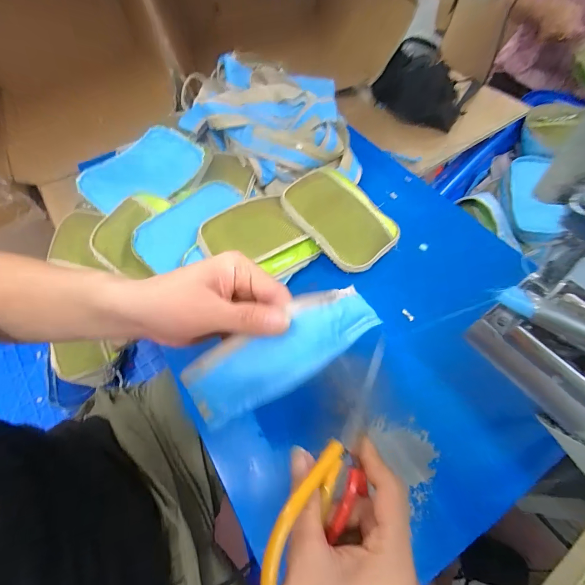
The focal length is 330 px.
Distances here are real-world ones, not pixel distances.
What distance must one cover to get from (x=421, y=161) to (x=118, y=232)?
60.3 centimetres

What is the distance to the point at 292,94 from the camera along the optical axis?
63.2cm

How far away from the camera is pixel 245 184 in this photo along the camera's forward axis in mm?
613

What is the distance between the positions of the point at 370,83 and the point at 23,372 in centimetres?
112.8

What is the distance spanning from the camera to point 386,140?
2.587 ft

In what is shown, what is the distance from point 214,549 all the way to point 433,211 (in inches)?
24.97

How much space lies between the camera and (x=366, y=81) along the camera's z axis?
830 millimetres

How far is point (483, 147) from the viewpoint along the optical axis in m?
0.783

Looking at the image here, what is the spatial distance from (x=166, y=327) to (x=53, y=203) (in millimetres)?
670

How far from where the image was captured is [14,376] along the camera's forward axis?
2.598 ft

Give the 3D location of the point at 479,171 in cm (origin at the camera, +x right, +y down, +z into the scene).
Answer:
(46.2, -29.8, 80.4)

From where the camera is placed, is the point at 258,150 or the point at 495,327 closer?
the point at 495,327

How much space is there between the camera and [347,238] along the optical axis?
54.2 cm

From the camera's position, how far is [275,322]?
0.748 feet

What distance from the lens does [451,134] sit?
2.437ft

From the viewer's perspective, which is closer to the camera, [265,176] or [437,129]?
[265,176]

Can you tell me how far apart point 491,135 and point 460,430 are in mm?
680

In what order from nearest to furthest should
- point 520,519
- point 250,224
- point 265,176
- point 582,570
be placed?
point 582,570 → point 250,224 → point 265,176 → point 520,519

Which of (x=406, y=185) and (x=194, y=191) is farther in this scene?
(x=406, y=185)

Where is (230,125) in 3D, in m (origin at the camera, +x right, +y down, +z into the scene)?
(-0.118, -0.316, 0.613)

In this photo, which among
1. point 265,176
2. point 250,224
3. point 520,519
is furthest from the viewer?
point 520,519

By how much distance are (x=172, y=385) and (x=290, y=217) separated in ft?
1.066

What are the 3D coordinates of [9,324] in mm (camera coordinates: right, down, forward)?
(-255, 29, 293)
